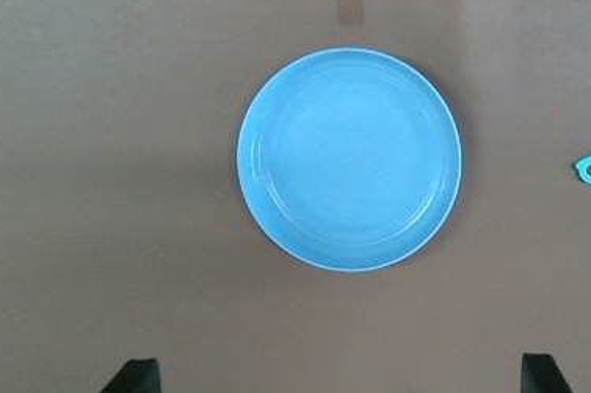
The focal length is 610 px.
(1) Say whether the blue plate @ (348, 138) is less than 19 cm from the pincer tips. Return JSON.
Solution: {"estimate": false}
